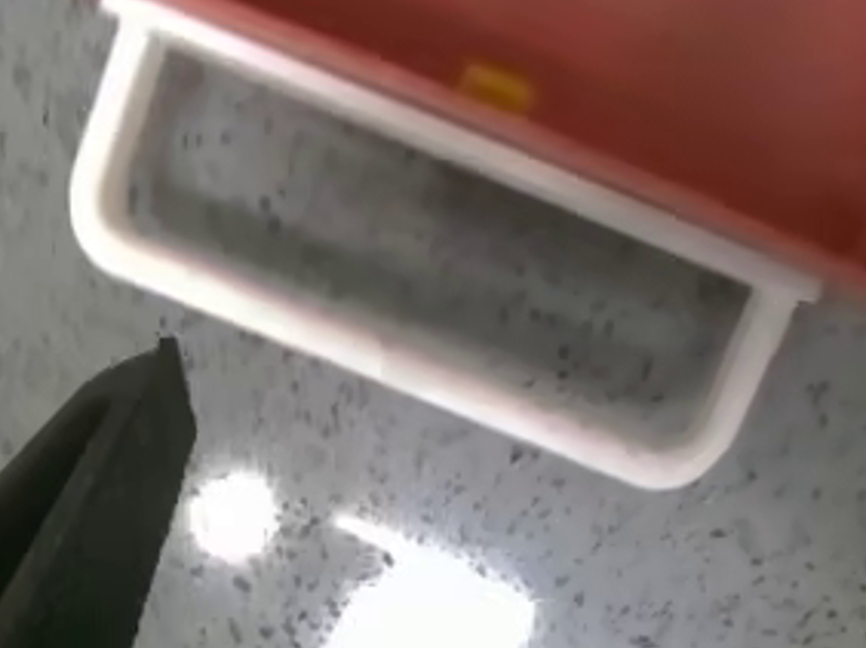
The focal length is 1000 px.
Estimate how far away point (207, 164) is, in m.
0.24
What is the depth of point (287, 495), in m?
0.25
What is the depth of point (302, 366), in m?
0.25
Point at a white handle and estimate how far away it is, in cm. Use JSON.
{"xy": [148, 262], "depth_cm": 20.6}
